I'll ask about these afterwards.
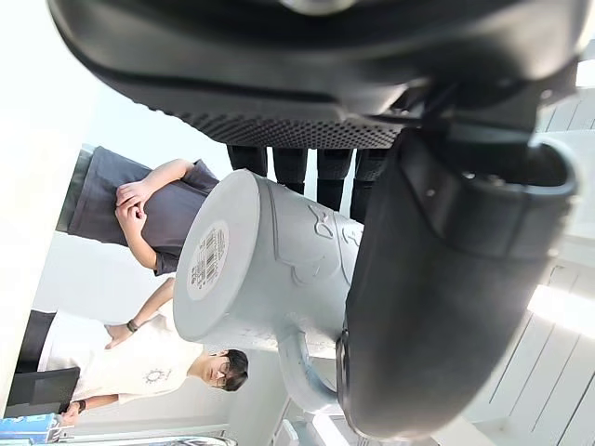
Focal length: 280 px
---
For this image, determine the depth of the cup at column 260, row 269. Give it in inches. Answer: 3.2
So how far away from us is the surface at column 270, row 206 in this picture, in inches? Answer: 3.5
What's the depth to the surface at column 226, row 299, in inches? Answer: 3.2
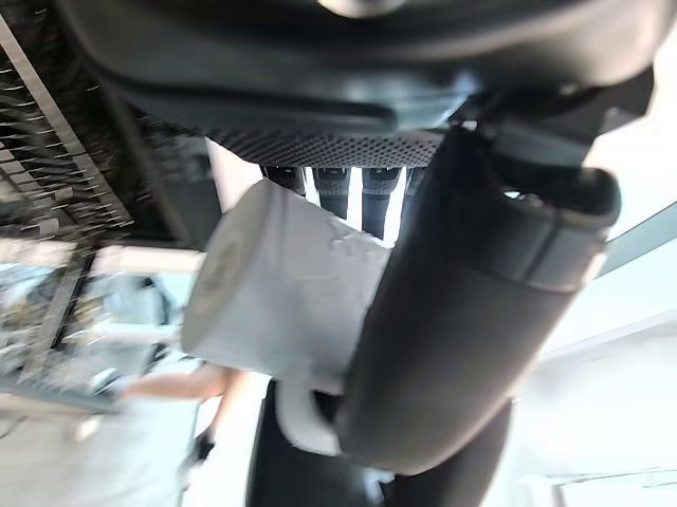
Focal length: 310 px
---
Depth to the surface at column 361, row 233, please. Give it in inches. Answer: 4.0
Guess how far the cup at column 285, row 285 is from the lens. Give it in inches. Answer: 3.4
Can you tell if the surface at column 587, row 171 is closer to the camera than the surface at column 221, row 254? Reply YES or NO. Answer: YES
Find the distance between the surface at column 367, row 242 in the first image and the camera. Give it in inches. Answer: 2.5
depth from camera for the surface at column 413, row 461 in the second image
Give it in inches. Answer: 2.6
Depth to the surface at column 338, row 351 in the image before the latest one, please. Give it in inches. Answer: 3.5
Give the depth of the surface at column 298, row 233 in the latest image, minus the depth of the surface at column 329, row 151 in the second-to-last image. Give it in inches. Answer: -1.0
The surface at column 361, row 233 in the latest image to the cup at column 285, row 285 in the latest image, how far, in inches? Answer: 1.2
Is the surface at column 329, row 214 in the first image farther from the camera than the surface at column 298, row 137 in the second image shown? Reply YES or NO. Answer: YES
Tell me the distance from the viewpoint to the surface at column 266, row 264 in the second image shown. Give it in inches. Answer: 3.4
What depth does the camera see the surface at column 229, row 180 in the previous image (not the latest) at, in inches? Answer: 4.3
